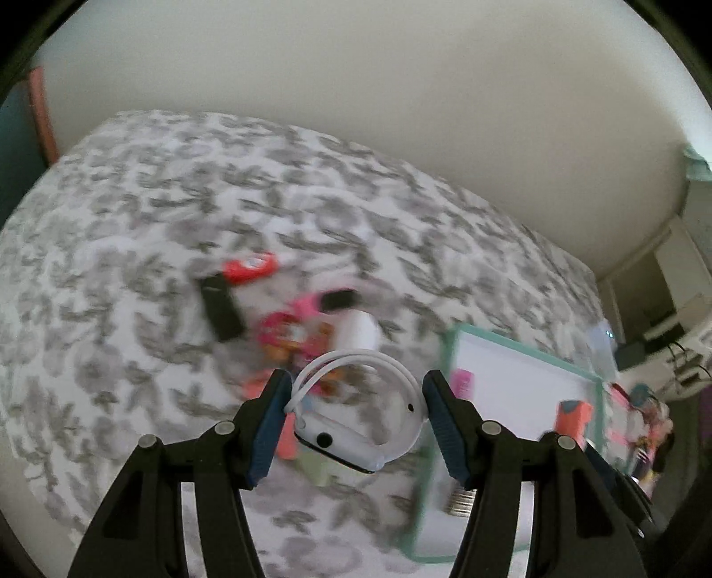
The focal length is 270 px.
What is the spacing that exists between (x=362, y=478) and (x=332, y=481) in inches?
1.04

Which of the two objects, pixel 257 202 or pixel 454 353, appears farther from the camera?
pixel 257 202

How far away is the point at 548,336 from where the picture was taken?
1.070 ft

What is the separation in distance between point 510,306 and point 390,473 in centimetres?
26.2

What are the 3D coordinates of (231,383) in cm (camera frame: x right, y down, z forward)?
(-10.8, 6.7, 21.5)

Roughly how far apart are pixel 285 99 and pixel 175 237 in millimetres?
346

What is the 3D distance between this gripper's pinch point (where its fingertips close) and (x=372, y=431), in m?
0.122

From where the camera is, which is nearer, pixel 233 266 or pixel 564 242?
pixel 233 266

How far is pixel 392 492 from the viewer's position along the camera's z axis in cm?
20.1

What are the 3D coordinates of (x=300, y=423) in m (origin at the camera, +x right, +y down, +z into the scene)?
(-0.021, 0.045, 0.096)

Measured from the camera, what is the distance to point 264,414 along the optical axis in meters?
0.081

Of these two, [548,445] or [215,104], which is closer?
[548,445]

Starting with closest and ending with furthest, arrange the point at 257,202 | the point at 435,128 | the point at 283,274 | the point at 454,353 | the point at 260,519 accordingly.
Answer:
1. the point at 260,519
2. the point at 454,353
3. the point at 283,274
4. the point at 257,202
5. the point at 435,128

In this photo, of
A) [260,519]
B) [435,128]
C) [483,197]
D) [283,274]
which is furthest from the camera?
[483,197]

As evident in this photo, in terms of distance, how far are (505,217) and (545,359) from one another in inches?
10.84

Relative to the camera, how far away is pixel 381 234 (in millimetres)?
326

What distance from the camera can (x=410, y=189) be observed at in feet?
1.278

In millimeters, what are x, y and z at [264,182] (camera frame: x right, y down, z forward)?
(-123, -167, 330)

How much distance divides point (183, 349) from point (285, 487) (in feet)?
0.502

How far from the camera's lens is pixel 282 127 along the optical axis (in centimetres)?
40.7

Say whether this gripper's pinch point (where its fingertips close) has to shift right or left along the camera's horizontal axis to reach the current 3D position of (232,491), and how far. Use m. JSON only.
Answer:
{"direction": "left", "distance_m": 0.029}

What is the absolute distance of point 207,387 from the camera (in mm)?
207

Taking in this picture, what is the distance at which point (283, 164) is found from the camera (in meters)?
0.357

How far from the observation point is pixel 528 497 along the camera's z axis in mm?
211

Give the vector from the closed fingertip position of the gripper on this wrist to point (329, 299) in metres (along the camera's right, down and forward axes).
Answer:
(-0.020, -0.040, 0.085)

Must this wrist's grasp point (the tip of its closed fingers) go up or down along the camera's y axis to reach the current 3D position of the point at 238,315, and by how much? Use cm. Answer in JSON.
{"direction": "up", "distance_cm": 2.7}

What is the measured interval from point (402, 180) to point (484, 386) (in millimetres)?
321
